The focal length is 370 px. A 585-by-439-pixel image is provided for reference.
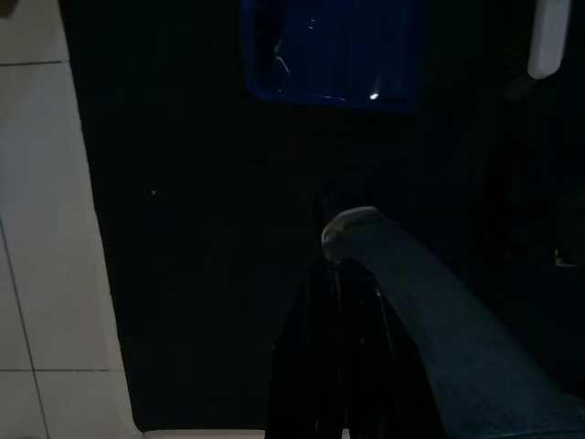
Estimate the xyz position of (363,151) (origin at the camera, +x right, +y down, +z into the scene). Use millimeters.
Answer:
(114, -115, 619)

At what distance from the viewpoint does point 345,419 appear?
6.7 centimetres

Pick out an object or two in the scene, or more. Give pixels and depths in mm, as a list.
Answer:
- dustpan [333, 51]: 580 mm

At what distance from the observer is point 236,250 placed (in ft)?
2.113

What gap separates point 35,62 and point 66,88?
6.3 cm

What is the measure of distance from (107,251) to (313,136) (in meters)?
0.423

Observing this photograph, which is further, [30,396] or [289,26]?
[30,396]

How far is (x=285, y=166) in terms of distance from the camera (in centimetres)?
62.5

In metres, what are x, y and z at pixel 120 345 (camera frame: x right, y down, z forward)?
(-0.342, 0.245, 0.722)

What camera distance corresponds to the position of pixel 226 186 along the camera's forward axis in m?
0.632

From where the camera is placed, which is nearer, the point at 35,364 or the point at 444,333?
the point at 444,333

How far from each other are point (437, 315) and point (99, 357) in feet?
2.598

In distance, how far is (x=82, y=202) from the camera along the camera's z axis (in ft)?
2.172

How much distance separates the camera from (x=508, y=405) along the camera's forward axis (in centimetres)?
9.9

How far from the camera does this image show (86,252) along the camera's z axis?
0.687m

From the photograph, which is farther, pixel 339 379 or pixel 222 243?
pixel 222 243

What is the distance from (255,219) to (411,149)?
0.288m

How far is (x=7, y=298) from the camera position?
0.726m
